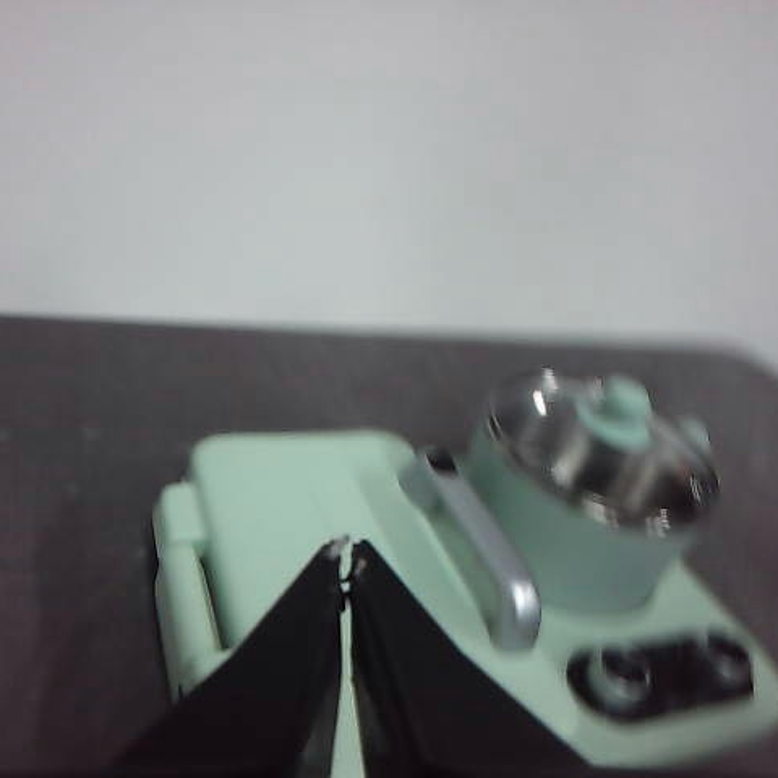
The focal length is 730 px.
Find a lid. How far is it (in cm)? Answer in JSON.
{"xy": [587, 436], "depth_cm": 48.3}
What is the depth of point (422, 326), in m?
0.94
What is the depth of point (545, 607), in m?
0.47
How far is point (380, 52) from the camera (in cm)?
71.7
